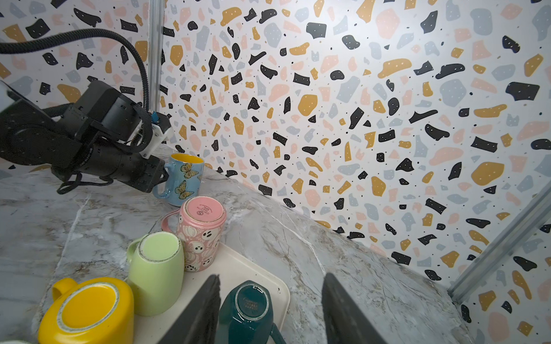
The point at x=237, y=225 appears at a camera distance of 0.548m.
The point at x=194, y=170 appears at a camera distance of 0.491m.
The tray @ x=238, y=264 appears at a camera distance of 0.439m.
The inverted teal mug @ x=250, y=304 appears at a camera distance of 0.263m.
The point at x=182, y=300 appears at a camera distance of 0.344m.
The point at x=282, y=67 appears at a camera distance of 0.613m.
